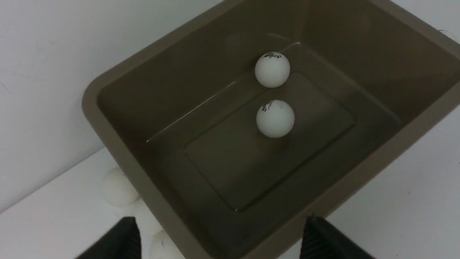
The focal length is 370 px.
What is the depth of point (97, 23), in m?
0.315
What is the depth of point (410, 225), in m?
0.342
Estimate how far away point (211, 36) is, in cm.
37.1
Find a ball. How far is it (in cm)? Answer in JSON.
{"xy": [272, 65], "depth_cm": 39.6}
